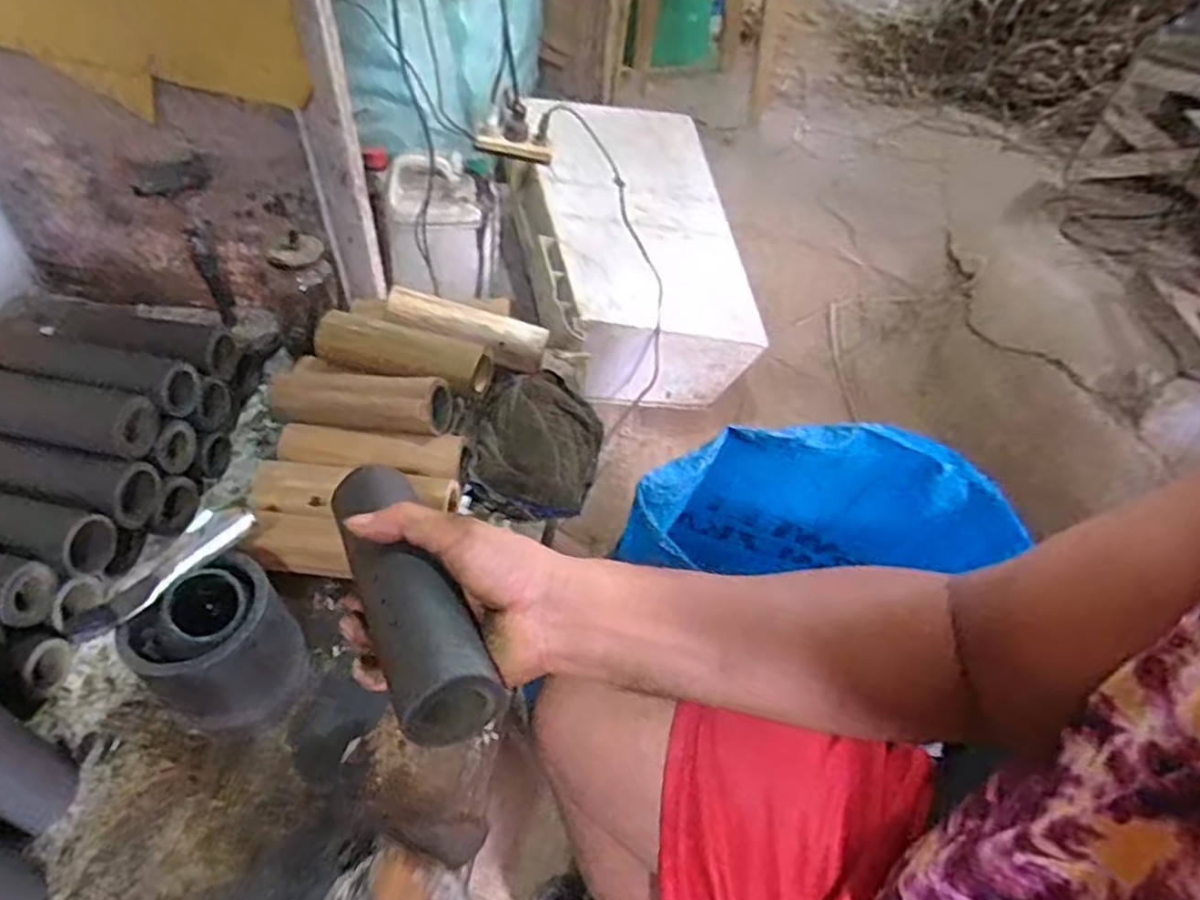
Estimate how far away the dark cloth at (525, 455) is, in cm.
71.5
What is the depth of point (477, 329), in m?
0.740
